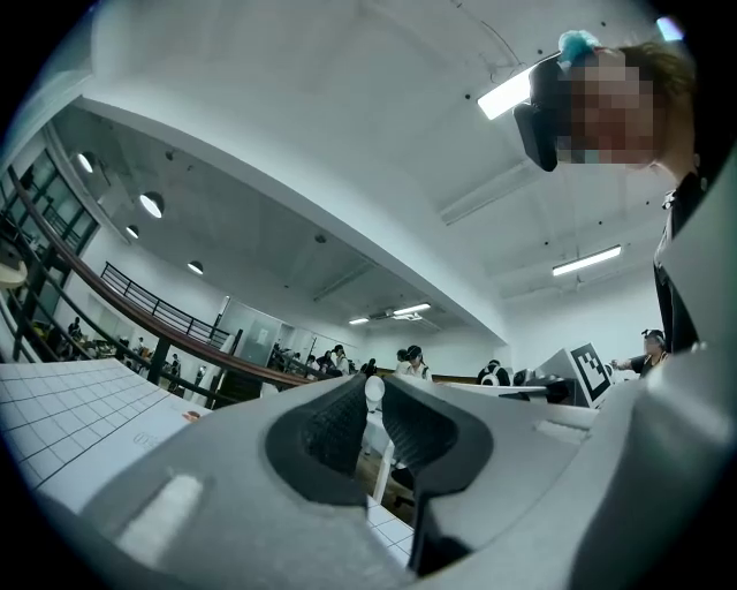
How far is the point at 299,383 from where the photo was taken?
2.949 ft

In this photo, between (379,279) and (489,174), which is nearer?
(489,174)

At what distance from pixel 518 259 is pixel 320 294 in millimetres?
5105

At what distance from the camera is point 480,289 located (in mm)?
2750

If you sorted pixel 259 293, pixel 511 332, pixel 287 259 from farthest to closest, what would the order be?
pixel 259 293
pixel 287 259
pixel 511 332

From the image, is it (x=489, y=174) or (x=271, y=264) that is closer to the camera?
(x=489, y=174)

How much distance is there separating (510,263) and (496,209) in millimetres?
1332

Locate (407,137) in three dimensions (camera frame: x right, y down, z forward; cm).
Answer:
(45.5, -192.6, 172.5)

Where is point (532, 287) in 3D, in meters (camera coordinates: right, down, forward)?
(3.561, -0.104, 3.017)

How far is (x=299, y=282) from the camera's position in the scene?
519.4 cm

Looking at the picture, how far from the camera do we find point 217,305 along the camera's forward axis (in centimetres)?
425.2

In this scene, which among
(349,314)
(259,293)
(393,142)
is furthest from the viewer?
(349,314)

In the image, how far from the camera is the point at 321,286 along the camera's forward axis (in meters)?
5.14

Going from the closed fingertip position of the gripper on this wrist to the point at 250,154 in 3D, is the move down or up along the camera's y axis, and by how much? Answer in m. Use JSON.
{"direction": "up", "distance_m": 1.084}

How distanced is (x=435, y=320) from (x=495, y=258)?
246.8 centimetres

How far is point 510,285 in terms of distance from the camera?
3.23m

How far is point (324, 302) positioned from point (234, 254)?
3207mm

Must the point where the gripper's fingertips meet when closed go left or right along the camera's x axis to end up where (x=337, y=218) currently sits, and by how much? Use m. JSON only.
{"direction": "left", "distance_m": 0.261}

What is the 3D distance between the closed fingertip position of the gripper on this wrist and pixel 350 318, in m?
5.94

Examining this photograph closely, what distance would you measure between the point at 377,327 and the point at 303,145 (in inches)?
235.75

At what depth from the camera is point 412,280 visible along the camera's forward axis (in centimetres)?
181.6

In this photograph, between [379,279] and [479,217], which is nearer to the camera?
[479,217]

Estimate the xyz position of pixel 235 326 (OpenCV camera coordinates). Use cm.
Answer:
(-423.8, 108.5, 463.1)

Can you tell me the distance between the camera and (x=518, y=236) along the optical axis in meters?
2.33

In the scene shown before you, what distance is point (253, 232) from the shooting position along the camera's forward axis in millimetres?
3530

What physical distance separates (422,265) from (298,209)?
4.281 ft

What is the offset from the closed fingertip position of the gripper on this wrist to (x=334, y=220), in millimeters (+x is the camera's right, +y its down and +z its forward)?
(-295, -626, 1209)
